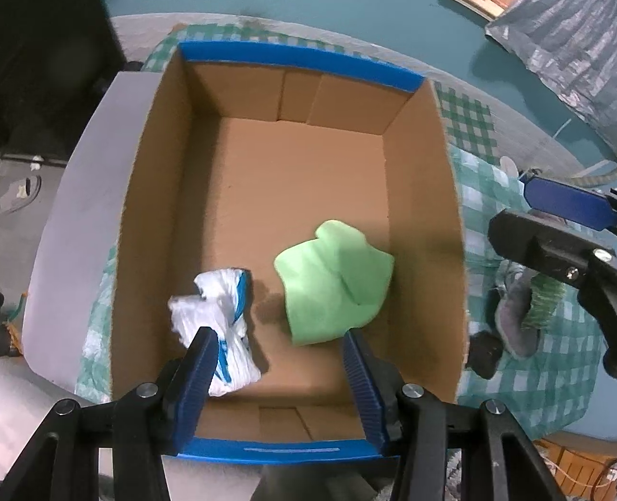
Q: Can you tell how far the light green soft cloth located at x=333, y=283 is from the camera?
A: 265 millimeters
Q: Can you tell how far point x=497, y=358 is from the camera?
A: 274 millimeters
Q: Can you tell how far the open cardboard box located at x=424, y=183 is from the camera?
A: 237 millimeters
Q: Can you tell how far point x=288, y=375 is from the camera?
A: 254 millimeters
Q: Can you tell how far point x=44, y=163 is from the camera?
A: 852 millimeters
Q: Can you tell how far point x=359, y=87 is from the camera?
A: 244 millimeters
